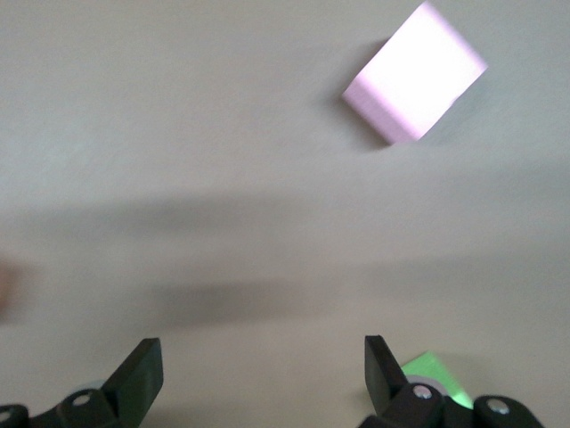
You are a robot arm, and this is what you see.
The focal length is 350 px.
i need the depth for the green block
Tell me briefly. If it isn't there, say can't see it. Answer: 11.7 inches from the camera.
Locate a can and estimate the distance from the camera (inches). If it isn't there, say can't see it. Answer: can't see it
